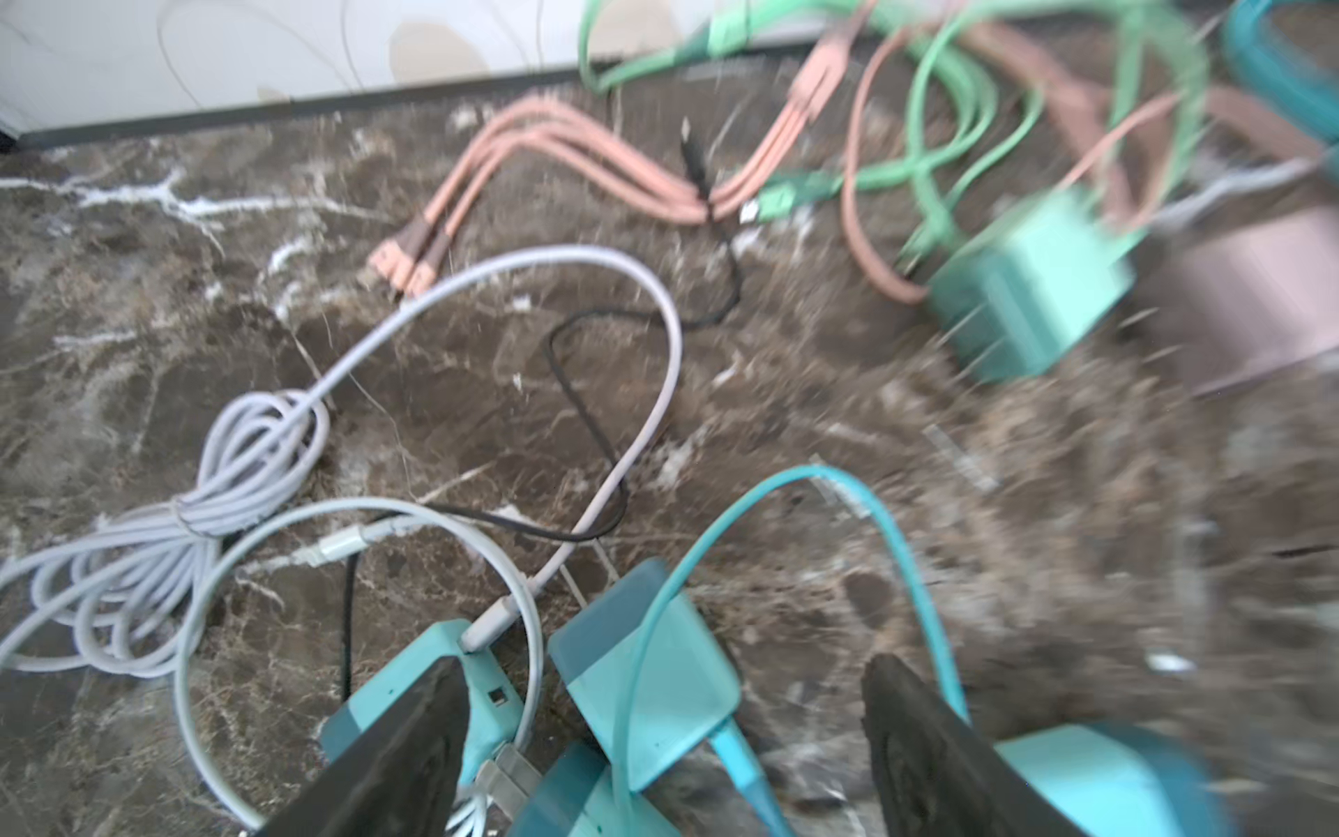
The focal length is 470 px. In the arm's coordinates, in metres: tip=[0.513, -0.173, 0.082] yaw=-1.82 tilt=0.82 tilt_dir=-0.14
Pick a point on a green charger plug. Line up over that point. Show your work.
Green charger plug: pixel (1034, 280)
Spot straight below the gripper: (674, 663)
Offset right in the image ≈ 0.113 m
Offset up in the image ≈ 0.102 m
Image right, in the arm's axes = (cos(yaw), sin(yaw)) = (cos(-1.82), sin(-1.82)) = (-0.247, -0.969)
Image up, in the arm's axes = (-sin(yaw), cos(yaw)) = (0.969, -0.247)
Move = offset right · image right + offset up · image up = 0.113 · (-0.247, -0.969) + 0.102 · (0.969, -0.247) = (0.071, -0.135) m
Goal = tip + move = (0.513, -0.173) + (0.071, -0.135) = (0.584, -0.308) m
Distance to move = √(0.071² + (-0.135)²) = 0.153 m
Lined up already (within 0.02 m)? 0.153 ≥ 0.02, so no
